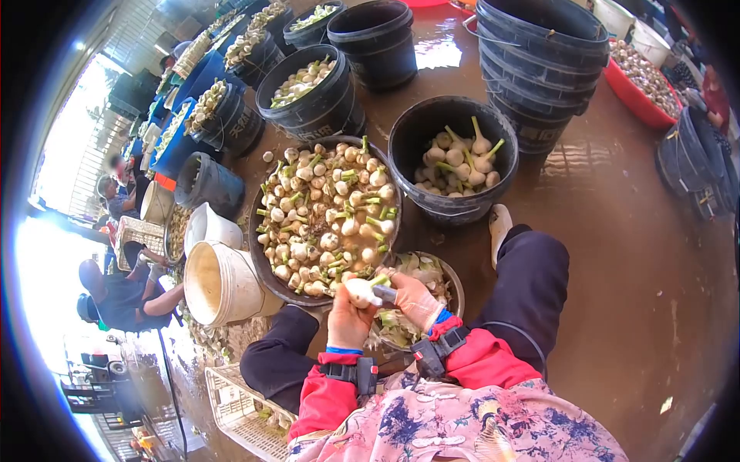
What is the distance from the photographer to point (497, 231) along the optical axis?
746 millimetres

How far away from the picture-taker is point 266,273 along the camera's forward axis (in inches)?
32.10

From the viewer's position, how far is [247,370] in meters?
0.434

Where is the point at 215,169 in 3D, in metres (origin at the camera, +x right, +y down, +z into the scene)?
(-0.898, -0.346, 0.939)

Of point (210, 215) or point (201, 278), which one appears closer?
point (201, 278)

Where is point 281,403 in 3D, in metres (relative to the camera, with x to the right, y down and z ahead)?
(-0.257, 0.383, 0.410)

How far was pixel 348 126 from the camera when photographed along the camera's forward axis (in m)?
0.863

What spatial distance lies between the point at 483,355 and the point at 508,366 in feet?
0.153

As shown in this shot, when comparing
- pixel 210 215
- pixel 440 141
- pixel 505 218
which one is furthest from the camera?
pixel 210 215

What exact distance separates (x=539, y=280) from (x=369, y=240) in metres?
0.530

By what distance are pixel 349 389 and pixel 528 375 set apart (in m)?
0.293

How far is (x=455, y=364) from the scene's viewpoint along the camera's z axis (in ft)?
1.122

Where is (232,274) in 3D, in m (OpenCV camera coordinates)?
(-0.523, 0.121, 0.651)

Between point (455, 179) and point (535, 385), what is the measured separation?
59.1 centimetres

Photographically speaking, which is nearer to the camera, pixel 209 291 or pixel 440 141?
pixel 440 141

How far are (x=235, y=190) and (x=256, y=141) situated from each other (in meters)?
0.375

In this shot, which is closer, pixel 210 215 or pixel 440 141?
pixel 440 141

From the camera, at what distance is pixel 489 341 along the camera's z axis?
330 mm

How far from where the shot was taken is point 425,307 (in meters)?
0.393

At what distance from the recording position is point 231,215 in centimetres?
109.6

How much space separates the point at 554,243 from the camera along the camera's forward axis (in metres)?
0.323

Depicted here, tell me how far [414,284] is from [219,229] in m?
1.064

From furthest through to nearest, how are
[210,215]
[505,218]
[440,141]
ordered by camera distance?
1. [210,215]
2. [505,218]
3. [440,141]
